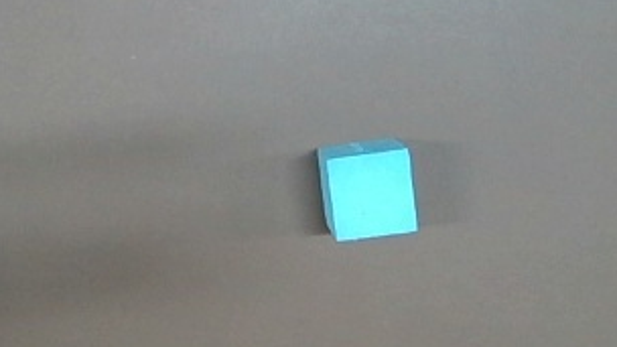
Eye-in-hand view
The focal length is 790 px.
Quick one: is the light blue cube at (x=366, y=179) under 6in wide? -> yes
What's the distance from my viewpoint to the light blue cube at (x=366, y=179)? No need to be exact. Tell me briefly. -> Estimated at 22in.
